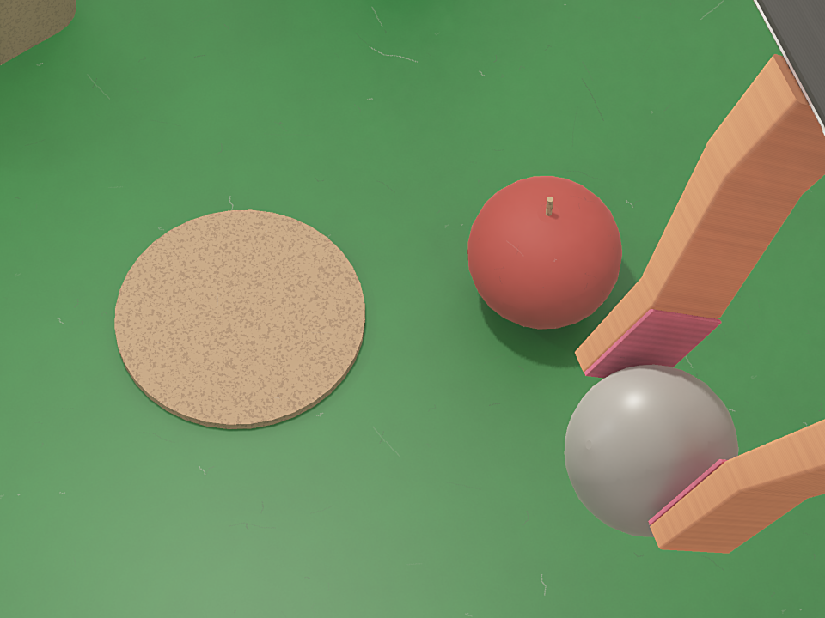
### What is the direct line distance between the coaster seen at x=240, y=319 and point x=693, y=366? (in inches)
7.3

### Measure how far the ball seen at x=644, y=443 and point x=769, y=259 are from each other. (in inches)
17.8

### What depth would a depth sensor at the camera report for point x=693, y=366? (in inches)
35.6

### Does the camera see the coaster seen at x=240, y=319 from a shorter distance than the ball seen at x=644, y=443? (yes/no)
no

